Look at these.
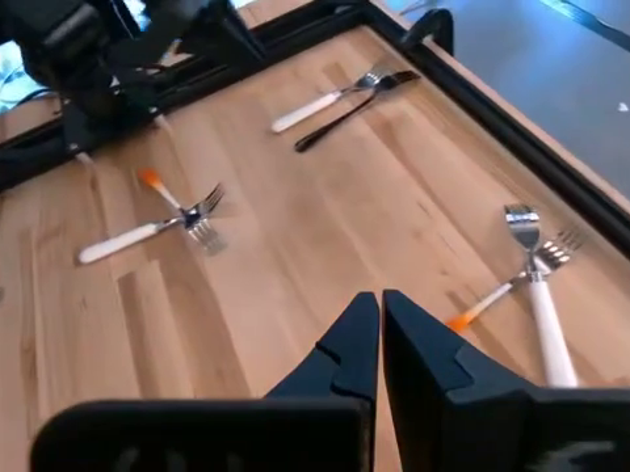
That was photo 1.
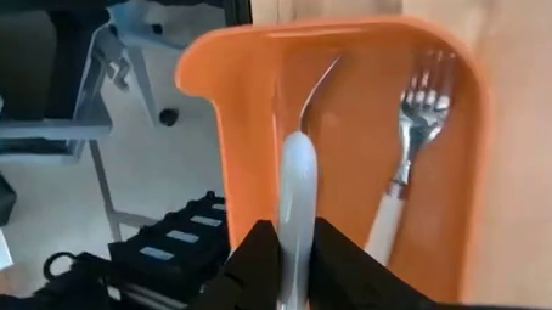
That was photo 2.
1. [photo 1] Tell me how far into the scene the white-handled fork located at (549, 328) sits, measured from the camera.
31.0cm
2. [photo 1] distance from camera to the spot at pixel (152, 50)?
31.6cm
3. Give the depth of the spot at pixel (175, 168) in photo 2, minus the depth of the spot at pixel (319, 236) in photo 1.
107.5cm
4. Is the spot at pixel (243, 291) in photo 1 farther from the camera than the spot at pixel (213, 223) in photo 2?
No
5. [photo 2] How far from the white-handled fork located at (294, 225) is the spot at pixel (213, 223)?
41.5cm
